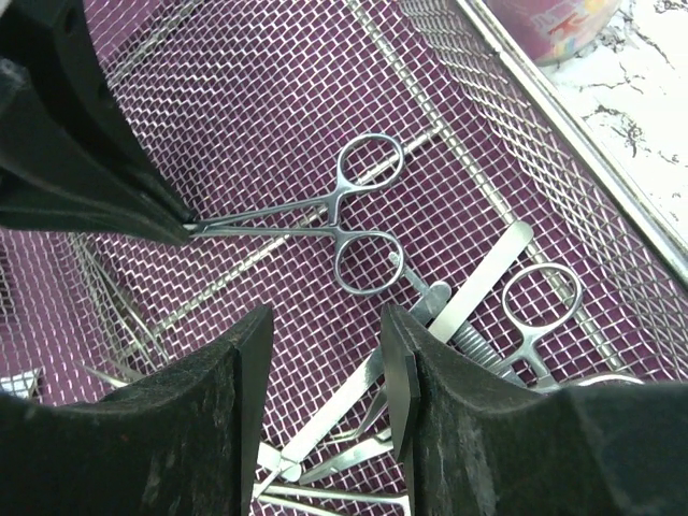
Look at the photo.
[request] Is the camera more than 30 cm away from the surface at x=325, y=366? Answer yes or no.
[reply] no
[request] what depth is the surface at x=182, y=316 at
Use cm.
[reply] 22.2
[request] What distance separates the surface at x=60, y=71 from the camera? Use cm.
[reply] 12.8
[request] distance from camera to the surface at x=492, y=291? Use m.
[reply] 0.168
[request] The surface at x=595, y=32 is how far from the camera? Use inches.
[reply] 6.3
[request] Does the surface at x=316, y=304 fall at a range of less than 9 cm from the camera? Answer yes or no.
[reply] no
